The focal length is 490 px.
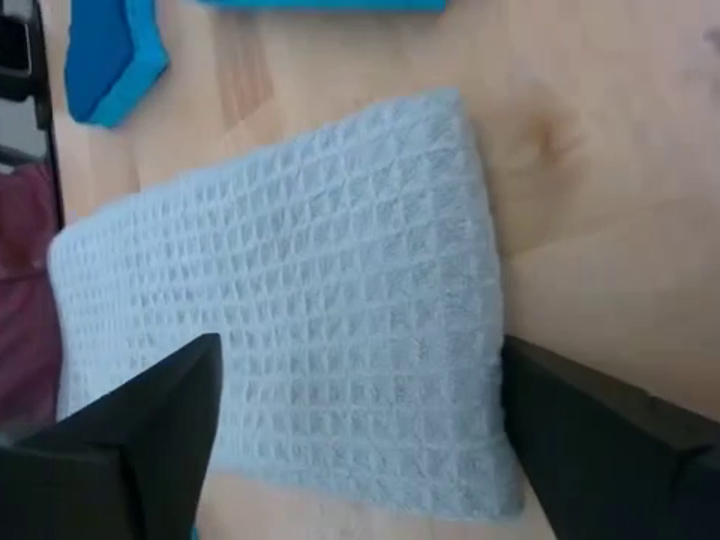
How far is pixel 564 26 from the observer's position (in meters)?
0.10

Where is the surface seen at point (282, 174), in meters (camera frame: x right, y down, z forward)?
(-0.021, -0.026, 0.131)

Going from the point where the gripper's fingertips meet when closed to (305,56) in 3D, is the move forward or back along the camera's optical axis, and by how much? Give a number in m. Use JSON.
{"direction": "forward", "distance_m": 0.028}

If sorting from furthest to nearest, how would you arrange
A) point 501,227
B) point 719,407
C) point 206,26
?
point 206,26 > point 501,227 > point 719,407

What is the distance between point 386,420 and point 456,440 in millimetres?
18

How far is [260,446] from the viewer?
140 millimetres

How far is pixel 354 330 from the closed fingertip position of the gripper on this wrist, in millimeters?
9

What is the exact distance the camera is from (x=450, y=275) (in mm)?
102

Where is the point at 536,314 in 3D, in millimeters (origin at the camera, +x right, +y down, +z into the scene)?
(36, 9, 102)

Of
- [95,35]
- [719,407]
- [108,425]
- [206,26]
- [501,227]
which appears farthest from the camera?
[95,35]

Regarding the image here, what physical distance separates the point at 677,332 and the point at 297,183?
0.09m

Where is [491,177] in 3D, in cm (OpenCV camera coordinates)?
(2.8, -2.0, 10.6)

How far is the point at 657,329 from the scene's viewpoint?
0.294 feet

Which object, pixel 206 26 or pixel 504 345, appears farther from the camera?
pixel 206 26

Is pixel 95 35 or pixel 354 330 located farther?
pixel 95 35

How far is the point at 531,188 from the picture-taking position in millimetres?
102

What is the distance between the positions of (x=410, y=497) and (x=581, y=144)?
0.08m

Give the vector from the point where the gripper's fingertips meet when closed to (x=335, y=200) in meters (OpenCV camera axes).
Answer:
(-0.007, -0.036, 0.010)

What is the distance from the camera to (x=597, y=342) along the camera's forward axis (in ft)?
0.31

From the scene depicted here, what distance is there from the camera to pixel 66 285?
9.33 inches

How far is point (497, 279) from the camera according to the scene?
0.10 m

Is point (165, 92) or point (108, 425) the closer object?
point (108, 425)

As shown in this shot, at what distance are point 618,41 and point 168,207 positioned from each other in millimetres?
141

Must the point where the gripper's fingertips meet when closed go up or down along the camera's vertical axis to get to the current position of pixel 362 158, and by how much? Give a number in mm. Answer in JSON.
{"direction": "up", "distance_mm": 45}

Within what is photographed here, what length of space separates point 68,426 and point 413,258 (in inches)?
2.81

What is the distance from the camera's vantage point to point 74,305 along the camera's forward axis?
23.1 cm

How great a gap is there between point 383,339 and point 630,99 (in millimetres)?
67
